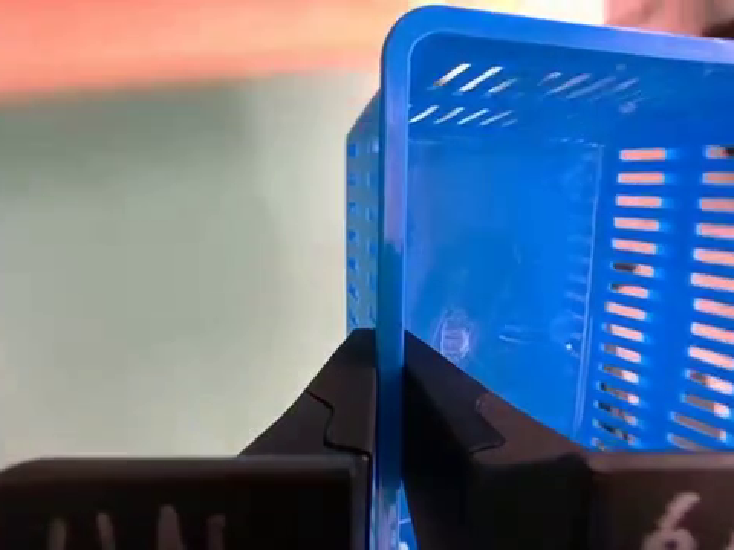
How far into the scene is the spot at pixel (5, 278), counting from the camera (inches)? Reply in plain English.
The spot at pixel (5, 278) sits 10.0 in from the camera.
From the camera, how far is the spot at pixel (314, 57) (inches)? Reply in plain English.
The depth at the spot at pixel (314, 57) is 13.7 in.
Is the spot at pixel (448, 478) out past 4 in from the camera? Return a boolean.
False
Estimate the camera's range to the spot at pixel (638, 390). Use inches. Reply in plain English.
The distance between the lens and the spot at pixel (638, 390) is 7.0 in.
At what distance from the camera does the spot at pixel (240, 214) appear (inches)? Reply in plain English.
From the viewpoint of this photo, the spot at pixel (240, 214) is 12.5 in away.
